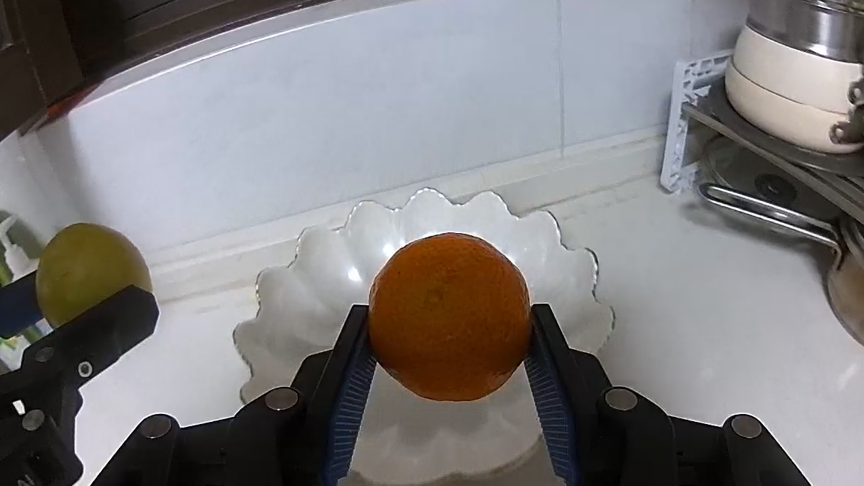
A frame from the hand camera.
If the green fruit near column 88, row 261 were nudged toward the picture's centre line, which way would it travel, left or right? right
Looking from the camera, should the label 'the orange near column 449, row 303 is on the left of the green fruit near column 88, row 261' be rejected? yes
